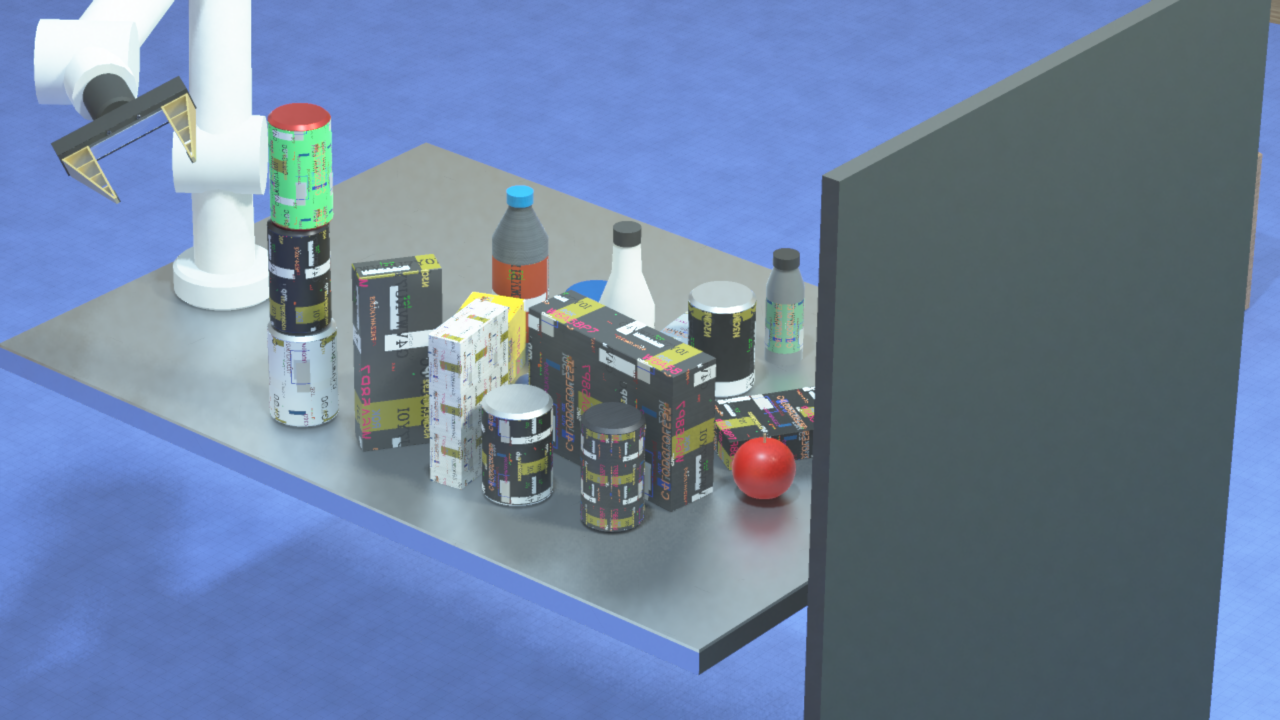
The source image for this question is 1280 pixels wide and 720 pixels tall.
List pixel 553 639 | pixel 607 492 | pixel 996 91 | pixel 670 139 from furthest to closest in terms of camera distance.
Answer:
pixel 670 139, pixel 553 639, pixel 607 492, pixel 996 91

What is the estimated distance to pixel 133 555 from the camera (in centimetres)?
566.4

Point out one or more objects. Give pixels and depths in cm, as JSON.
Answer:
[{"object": "can", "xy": [517, 445], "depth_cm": 439.3}]

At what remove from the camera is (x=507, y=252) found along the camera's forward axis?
4678 millimetres

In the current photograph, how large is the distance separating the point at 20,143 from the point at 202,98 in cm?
212.8

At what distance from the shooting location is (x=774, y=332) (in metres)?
4.704

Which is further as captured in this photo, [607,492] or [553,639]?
[553,639]

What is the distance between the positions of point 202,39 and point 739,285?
25.98 inches

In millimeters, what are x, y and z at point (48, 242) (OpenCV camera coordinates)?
(-902, -179, 6498)

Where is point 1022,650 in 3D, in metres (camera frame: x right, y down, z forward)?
(0.392, 0.298, 4.367)

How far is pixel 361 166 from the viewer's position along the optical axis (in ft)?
22.155

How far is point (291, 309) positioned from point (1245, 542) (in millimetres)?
1719

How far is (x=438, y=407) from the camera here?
4.432 m

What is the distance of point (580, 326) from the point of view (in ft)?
14.596

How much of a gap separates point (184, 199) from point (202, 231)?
6.053 ft

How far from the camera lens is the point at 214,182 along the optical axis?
15.630 ft

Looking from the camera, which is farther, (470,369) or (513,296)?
(513,296)

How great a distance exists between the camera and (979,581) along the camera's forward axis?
425.3 cm
